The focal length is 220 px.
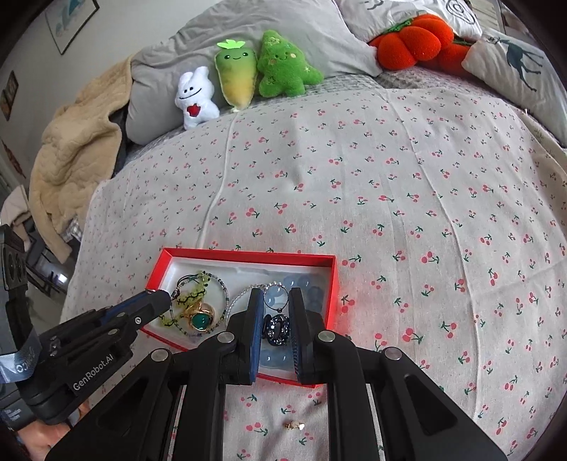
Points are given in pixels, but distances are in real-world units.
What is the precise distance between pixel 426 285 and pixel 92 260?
0.614 m

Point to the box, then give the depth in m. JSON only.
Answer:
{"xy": [247, 255], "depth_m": 0.178}

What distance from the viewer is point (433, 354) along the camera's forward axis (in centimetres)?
12.1

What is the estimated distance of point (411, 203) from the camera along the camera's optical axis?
207 mm

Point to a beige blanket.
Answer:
(71, 156)

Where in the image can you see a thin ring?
[276, 297]

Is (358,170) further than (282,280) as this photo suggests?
Yes

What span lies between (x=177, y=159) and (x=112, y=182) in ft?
1.013

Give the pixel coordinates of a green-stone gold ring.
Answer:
(200, 319)

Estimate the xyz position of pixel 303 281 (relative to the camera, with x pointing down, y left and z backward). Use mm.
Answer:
(32, -20, -161)

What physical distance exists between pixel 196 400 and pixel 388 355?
65 mm

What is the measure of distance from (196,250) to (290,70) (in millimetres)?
478

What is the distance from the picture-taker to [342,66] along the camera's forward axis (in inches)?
18.30

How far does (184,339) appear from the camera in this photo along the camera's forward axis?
0.165m

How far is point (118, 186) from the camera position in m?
0.465

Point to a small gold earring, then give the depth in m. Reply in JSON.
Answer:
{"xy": [295, 425], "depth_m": 0.128}

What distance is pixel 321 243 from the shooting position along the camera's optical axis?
0.216 m

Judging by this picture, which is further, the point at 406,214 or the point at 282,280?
the point at 406,214

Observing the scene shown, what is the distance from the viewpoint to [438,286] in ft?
0.496

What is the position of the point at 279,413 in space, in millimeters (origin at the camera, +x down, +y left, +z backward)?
(143, -2, -138)

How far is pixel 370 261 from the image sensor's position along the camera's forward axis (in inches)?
7.49

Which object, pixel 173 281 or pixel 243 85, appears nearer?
pixel 173 281
